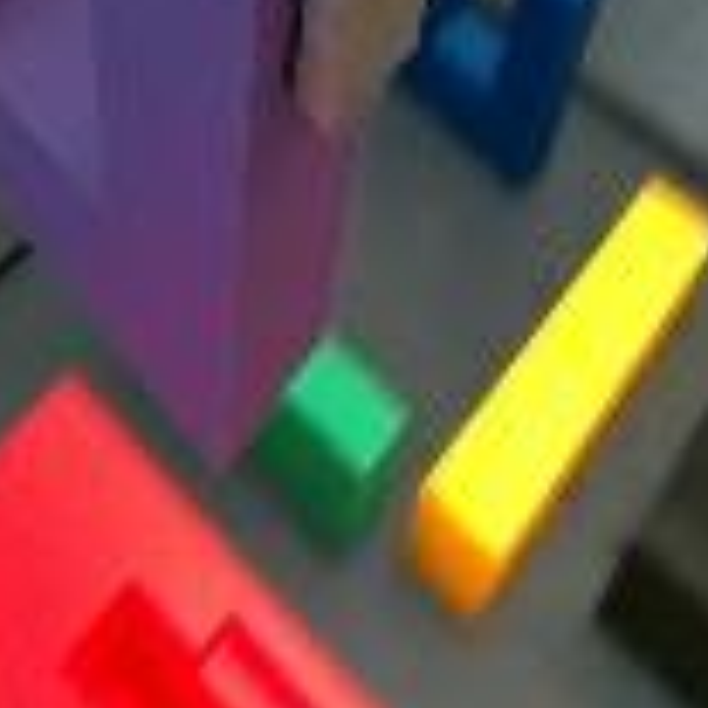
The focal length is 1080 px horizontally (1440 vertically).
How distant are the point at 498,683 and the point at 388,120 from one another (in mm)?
250

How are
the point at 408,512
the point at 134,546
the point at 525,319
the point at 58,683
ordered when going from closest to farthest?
the point at 58,683 < the point at 134,546 < the point at 408,512 < the point at 525,319

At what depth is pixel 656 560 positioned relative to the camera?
44.1 cm

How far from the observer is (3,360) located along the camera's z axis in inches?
18.74

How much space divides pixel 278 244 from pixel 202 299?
1.5 cm

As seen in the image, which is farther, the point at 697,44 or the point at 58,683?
the point at 697,44

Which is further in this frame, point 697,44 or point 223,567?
point 697,44

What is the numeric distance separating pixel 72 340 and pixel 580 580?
23.5cm

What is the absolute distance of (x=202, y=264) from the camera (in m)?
0.166

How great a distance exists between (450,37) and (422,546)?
0.753 ft

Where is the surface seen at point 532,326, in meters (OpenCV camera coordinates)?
(0.085, -0.011, 0.551)

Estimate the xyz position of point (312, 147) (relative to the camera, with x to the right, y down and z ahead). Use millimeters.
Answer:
(-6, -23, 160)

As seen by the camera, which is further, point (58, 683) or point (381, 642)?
point (381, 642)

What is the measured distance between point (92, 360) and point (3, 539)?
0.403 ft

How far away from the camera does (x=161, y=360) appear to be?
0.640 feet

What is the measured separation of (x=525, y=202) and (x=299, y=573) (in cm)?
22.0

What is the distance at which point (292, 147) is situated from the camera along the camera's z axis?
0.154 m

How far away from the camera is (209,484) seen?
46.8cm

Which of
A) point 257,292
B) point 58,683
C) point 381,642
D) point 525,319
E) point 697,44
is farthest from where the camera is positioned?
point 697,44

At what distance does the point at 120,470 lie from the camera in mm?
397

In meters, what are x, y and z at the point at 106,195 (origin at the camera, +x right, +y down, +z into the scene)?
(-0.042, -0.020, 0.178)

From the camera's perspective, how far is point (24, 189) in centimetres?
20.3

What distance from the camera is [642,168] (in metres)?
0.626
